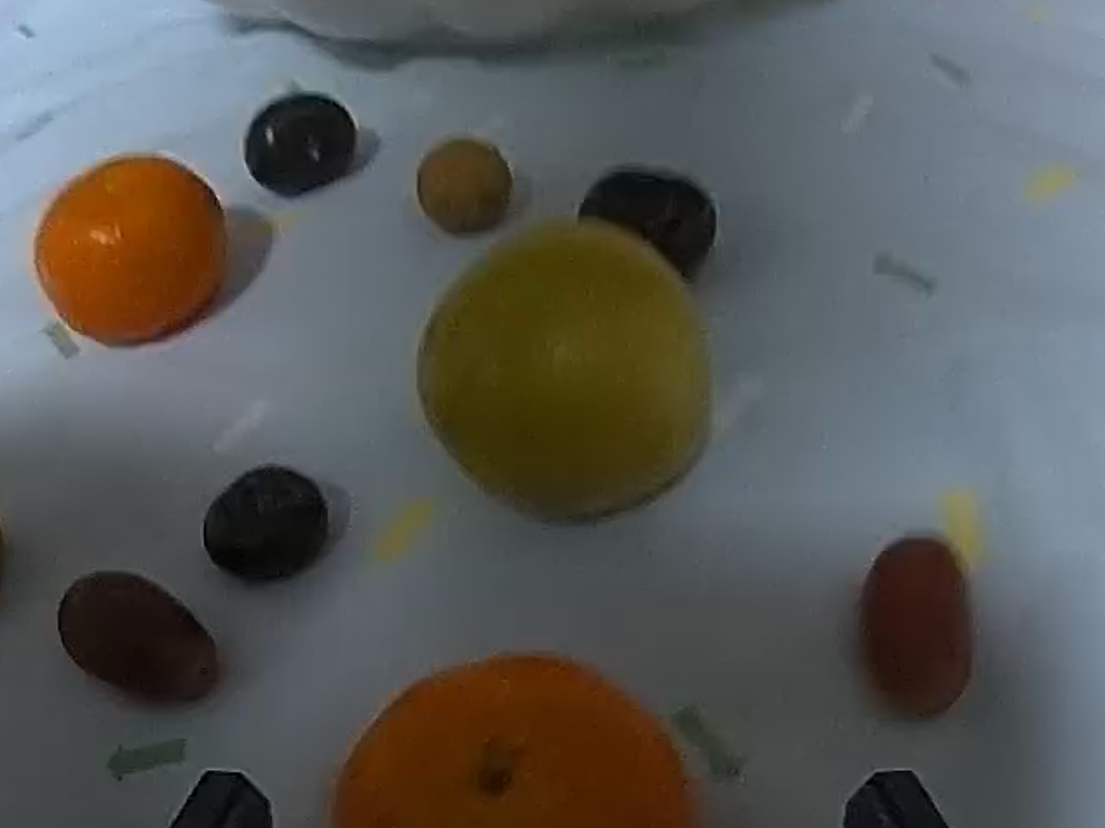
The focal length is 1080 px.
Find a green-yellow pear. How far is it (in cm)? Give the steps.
Pixel: (565, 365)
Endpoints: (502, 242), (634, 507)
Apparent span = √((634 - 502)² + (507 - 242)²) = 296 px
Real span ≈ 4.7 cm
Distance = focal length · real span / apparent span = 1080 · 4.7 / 296 = 17.1 cm
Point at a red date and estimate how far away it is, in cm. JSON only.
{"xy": [914, 626], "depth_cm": 15.4}
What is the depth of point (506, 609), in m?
0.17
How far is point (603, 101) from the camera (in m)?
0.28
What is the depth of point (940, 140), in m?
0.25
